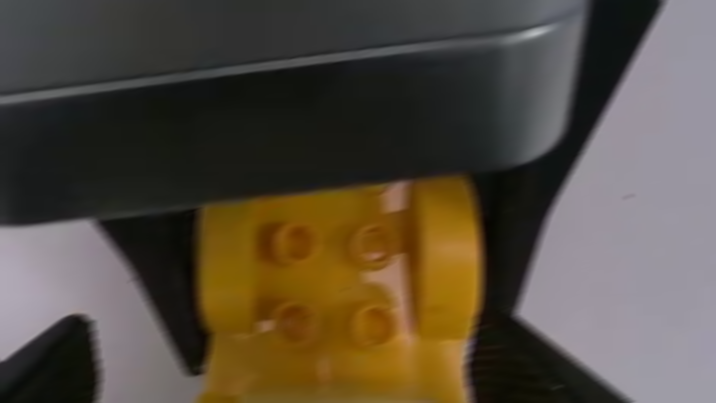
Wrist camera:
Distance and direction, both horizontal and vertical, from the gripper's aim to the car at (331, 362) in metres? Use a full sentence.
To face the car at (331, 362) head-on, the hand should translate 0.009 meters to the right and 0.017 meters down.
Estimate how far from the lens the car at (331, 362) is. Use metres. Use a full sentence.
The car at (331, 362) has a depth from the camera of 0.113 meters.
